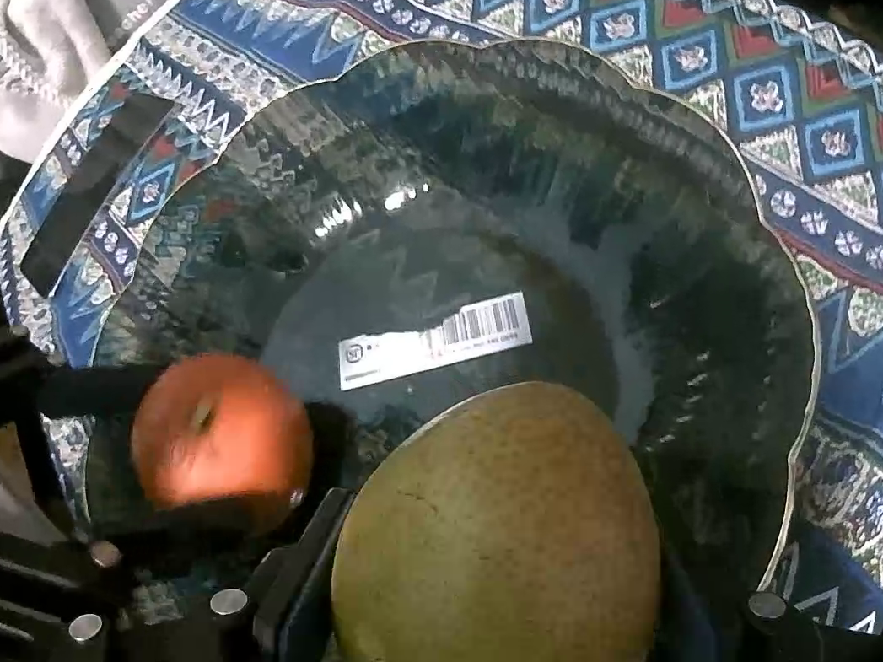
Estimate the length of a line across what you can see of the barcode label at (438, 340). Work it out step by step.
Real size ≈ 7.4 cm
Edge pixels: (338, 367), (528, 316)
Size in pixels = √((528 − 338)² + (367 − 316)²) = 197 px
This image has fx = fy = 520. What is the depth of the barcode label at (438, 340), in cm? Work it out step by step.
Depth = focal length × real size / size in pixels = 520 × 7.4 / 197 = 19.5 cm
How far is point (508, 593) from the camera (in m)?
0.068
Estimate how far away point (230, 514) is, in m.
0.127
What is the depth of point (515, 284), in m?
0.183
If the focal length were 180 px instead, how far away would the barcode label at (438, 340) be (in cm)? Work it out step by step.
Depth = focal length × real size / size in pixels = 180 × 7.4 / 197 = 6.8 cm
